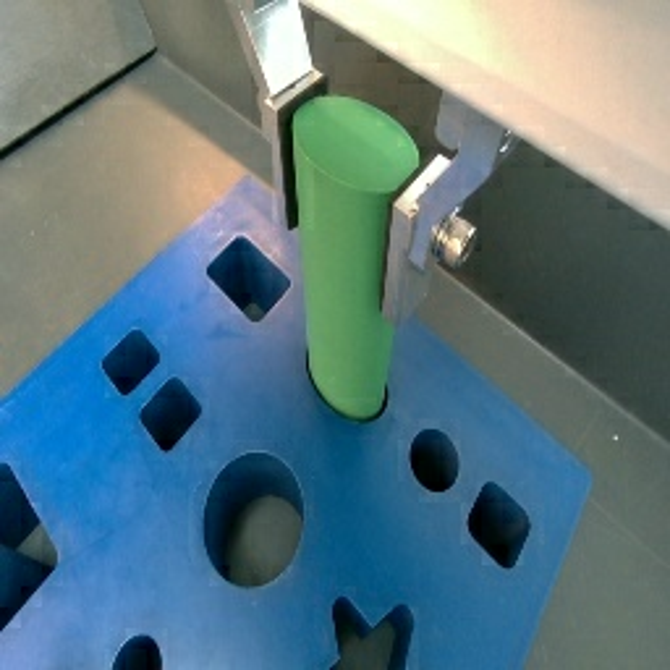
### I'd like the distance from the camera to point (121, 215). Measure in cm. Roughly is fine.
31

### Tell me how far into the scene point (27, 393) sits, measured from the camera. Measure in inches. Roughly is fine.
8

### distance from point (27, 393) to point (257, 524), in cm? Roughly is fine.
12

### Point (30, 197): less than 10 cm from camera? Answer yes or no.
No.

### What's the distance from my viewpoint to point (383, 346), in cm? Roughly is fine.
16

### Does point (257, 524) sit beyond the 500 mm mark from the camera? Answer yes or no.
No.

